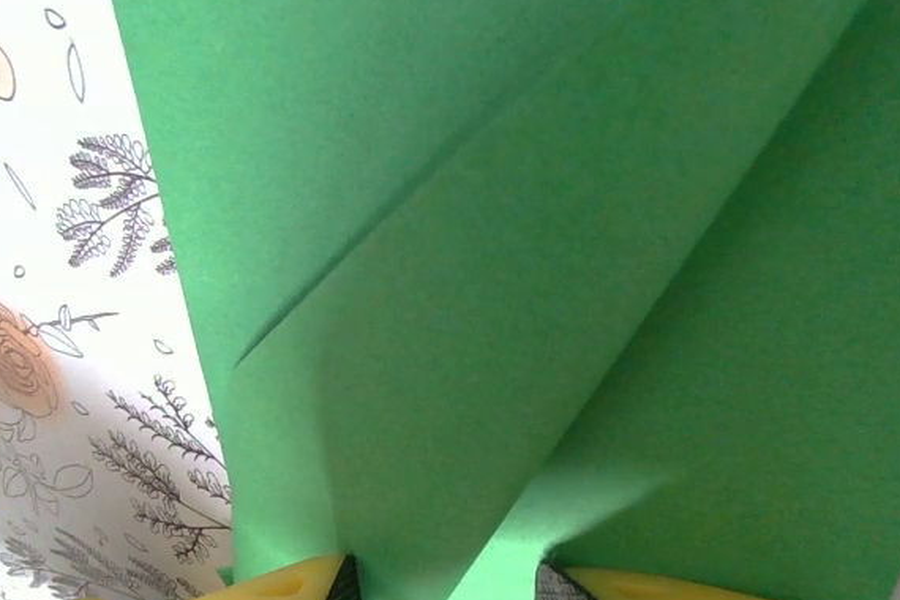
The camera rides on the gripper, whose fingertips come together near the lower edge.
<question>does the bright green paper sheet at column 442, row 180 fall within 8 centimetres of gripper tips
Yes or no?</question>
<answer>Yes</answer>
